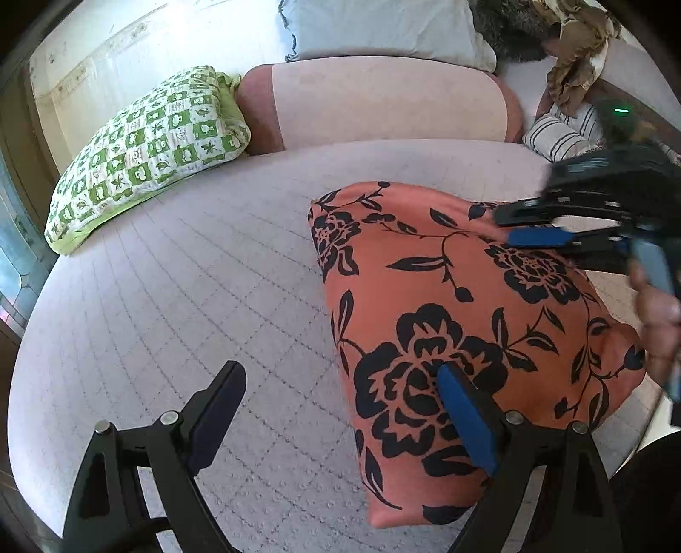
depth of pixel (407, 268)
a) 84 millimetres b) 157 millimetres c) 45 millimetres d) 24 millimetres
b) 157 millimetres
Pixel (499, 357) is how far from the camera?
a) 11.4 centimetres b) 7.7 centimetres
a) 11.4 centimetres
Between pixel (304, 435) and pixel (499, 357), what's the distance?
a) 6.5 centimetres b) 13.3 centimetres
b) 13.3 centimetres
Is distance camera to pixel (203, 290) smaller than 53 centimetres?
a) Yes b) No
a) Yes
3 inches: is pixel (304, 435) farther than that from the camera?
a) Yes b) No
a) Yes
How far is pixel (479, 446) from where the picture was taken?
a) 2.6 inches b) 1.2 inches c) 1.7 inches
a) 2.6 inches
